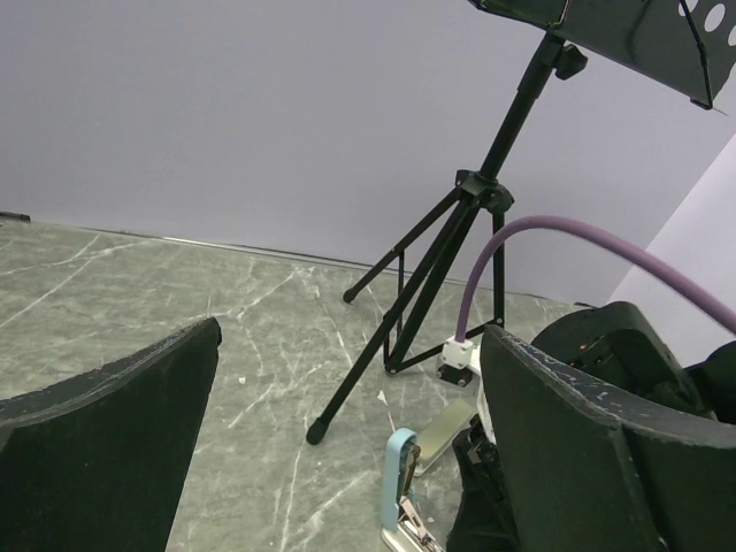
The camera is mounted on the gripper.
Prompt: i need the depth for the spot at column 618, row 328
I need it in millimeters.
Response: 255 millimeters

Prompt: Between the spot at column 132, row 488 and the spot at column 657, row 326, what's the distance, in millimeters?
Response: 1041 millimeters

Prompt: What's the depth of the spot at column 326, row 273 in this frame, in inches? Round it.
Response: 31 inches

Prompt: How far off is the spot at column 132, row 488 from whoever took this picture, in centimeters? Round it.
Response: 10 centimeters

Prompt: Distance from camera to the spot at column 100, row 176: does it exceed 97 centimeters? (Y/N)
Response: N

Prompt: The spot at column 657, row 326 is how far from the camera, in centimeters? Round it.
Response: 91 centimeters

